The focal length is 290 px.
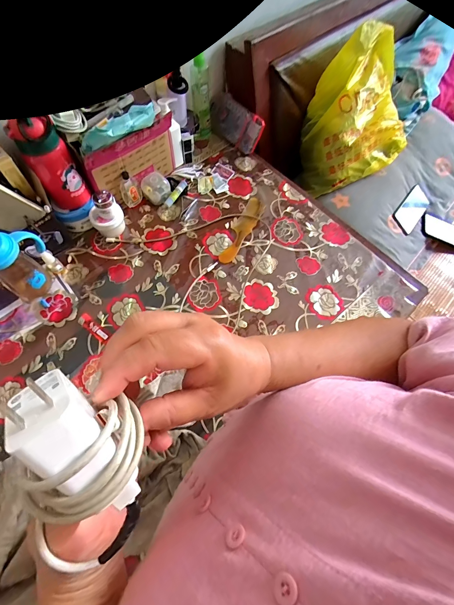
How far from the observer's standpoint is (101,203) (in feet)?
1.886

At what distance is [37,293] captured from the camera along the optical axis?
1.946 feet

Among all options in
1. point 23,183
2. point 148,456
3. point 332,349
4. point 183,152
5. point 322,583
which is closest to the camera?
point 322,583

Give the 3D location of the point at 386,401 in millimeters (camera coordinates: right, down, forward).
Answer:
(111, 69, 202)

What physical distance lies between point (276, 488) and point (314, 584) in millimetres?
50

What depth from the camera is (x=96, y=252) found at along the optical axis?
636mm

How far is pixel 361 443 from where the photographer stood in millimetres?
176

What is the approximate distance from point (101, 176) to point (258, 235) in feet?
1.154

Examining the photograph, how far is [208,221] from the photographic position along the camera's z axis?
68.1cm

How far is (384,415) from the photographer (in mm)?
189

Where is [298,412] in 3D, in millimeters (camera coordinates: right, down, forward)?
(52, 79, 211)

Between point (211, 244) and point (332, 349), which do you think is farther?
point (211, 244)

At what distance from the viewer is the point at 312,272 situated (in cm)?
62.8

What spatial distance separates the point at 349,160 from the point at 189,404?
761 millimetres

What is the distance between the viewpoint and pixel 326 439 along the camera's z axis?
0.616 ft

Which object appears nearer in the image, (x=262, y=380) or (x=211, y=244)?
(x=262, y=380)

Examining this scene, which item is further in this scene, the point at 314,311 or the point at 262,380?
the point at 314,311

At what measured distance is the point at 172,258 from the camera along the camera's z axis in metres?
0.637

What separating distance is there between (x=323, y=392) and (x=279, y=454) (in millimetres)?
57

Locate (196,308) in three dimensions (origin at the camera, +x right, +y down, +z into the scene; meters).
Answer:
(-0.062, 0.013, 0.589)

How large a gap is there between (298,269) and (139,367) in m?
0.525

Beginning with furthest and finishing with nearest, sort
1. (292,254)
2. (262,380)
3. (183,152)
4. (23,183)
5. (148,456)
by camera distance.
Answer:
(183,152) → (292,254) → (23,183) → (148,456) → (262,380)

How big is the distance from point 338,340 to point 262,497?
14.8cm
